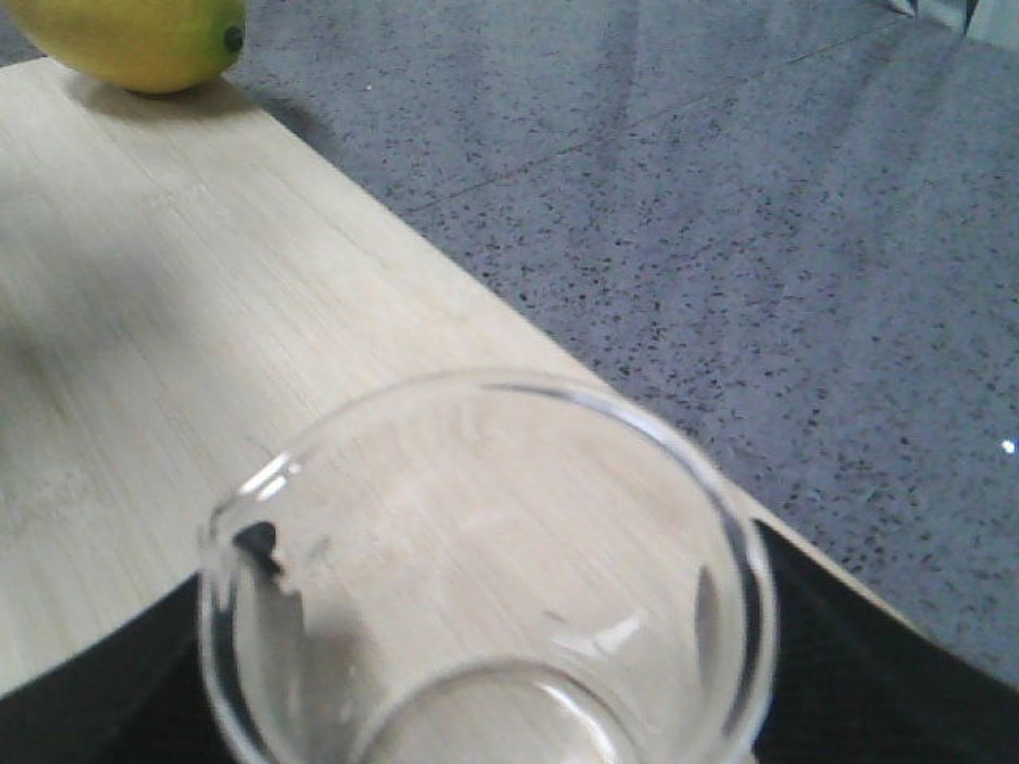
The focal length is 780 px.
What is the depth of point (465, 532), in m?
0.14
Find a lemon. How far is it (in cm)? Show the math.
Pixel: (147, 46)
Endpoints: (39, 46), (241, 46)
Size in pixels = 241 - 39 = 202 px
True size ≈ 6.3 cm
Depth = focal length · true size / size in pixels = 780 · 6.3 / 202 = 24.3 cm
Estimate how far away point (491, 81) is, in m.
0.34
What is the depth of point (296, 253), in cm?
20.9
